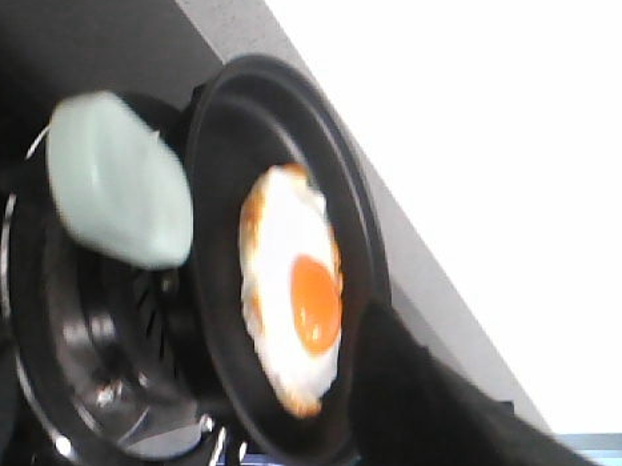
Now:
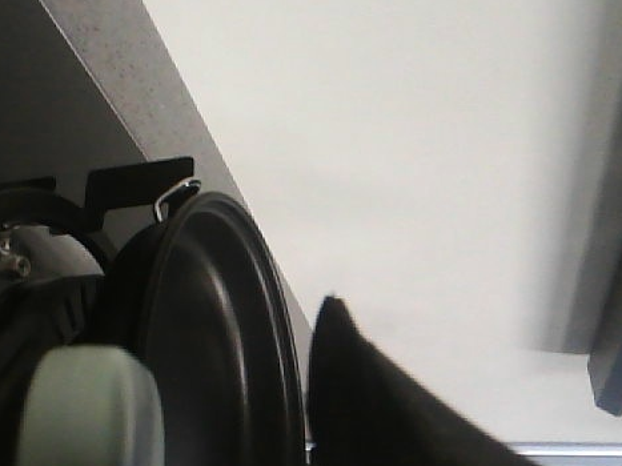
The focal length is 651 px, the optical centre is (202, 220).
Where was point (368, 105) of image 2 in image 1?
[466, 30]
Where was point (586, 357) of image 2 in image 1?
out of view
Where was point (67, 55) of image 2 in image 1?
[170, 2]
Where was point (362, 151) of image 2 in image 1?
[471, 79]
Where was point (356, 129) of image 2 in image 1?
[459, 57]
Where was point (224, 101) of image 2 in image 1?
[327, 49]
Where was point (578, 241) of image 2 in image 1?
out of view
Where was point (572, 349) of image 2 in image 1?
out of view
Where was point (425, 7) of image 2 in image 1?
out of view
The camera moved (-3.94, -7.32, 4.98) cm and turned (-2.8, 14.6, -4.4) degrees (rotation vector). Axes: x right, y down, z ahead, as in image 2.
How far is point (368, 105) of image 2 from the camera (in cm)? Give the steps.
In image 1: (466, 30)
Lens distortion: small
Without the rotation = (466, 30) rotated by (2.8, -14.6, 4.4) degrees = (304, 23)
Disparity in y = 23 - 105 = -82 px
Pixels from centre = 23 - 220 = -197 px
Depth = (focal length * move down - pixels from centre * move ahead) / disparity = (651 * (-7.32) - (-197) * 4.98) / (-82) = (-4765.32 - (-981.06)) / (-82) = -3784.26 / (-82) = 46.1 cm
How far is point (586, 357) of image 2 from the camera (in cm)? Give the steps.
In image 1: out of view, so can't triangulate
Depth by eye: about 77.4 cm
